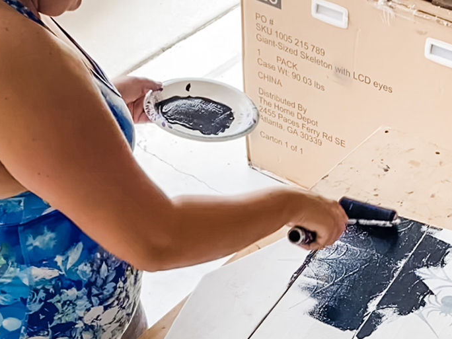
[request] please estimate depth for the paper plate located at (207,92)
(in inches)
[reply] Approx. 84.5in.
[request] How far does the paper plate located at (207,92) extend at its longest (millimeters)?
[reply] Approx. 215mm.
